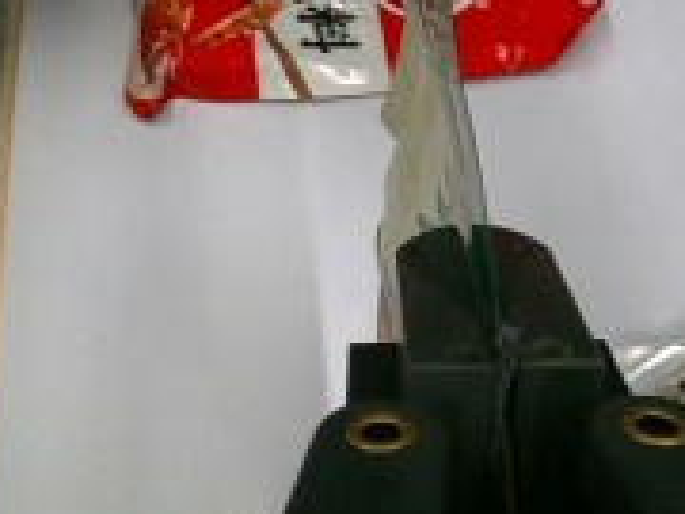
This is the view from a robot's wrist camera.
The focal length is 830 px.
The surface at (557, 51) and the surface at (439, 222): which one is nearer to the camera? the surface at (439, 222)
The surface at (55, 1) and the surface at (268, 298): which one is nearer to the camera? the surface at (268, 298)
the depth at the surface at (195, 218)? 345 millimeters
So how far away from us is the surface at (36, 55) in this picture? 386 millimeters
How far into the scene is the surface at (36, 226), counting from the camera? 350 millimeters
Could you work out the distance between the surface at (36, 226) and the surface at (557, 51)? 235 millimeters
